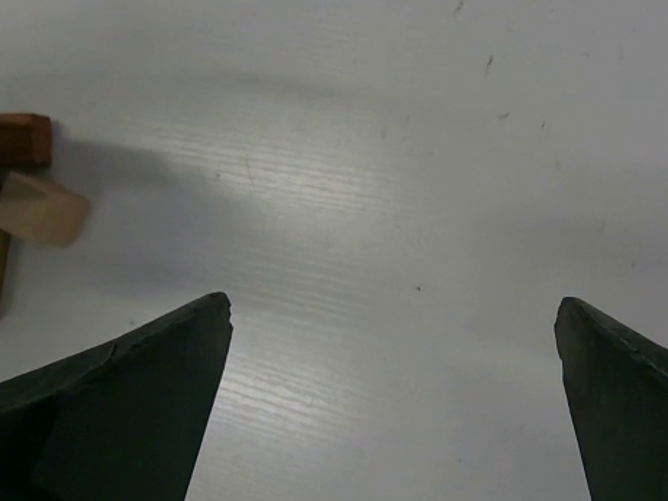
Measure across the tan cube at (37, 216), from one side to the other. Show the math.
Real size ≈ 3.4 cm
Edges: (27, 239), (53, 182)
Size in the image = √((53 - 27)² + (239 - 182)²) = 63 px
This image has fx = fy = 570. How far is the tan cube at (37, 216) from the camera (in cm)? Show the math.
Depth = focal length × real size / size in the image = 570 × 3.4 / 63 = 30.8 cm
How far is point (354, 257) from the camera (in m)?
0.300
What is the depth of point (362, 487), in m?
0.289
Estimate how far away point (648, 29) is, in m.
0.285
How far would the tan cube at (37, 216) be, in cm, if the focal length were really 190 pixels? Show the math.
Depth = focal length × real size / size in the image = 190 × 3.4 / 63 = 10.3 cm
